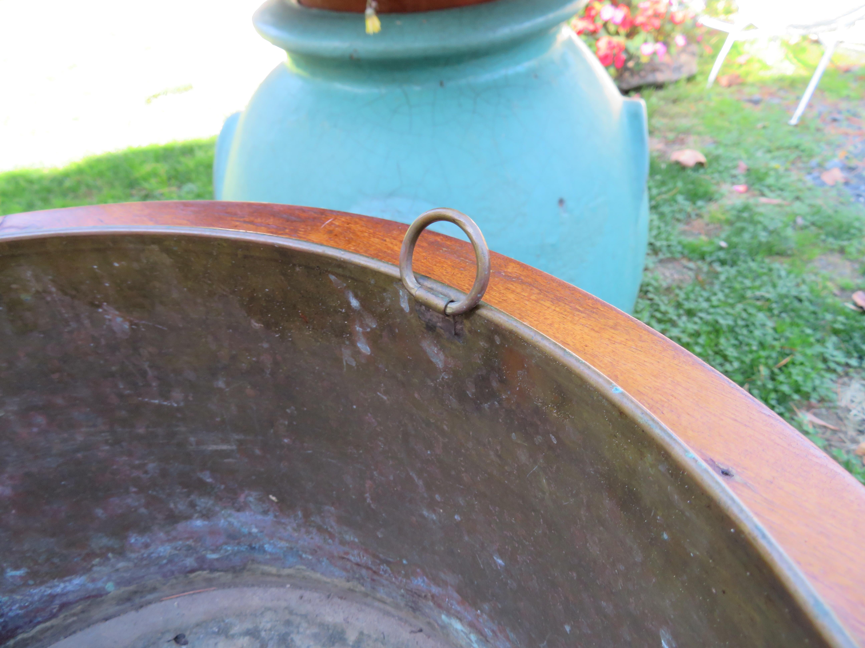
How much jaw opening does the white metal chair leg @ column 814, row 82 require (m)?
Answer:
0.02m
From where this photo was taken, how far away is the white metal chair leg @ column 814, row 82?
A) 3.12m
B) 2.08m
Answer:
B
